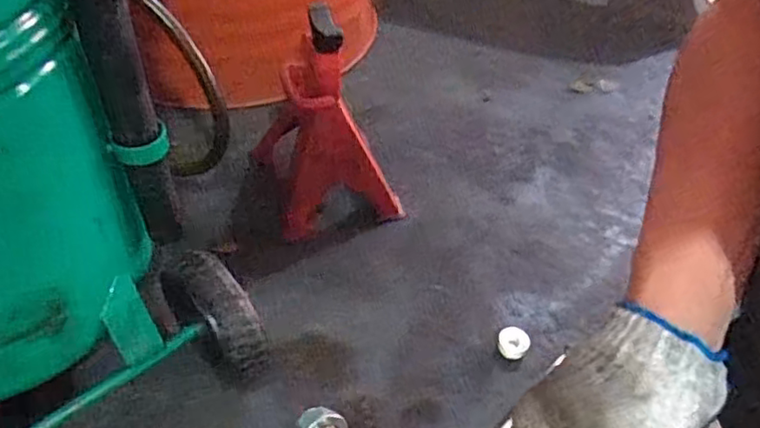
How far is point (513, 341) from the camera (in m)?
0.717
